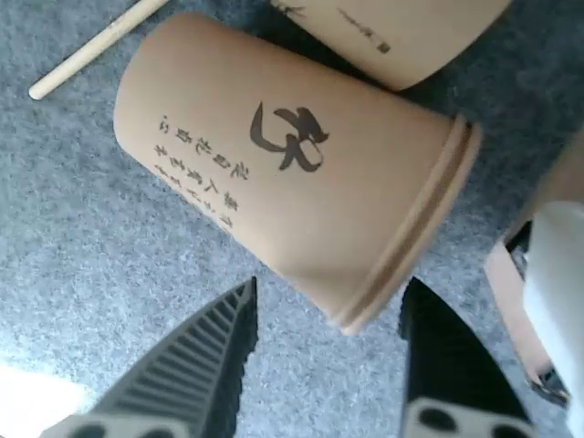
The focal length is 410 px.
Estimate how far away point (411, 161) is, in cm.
10.3
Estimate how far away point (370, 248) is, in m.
0.106
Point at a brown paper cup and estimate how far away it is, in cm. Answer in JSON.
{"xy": [333, 177], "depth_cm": 10.7}
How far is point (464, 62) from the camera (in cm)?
14.3
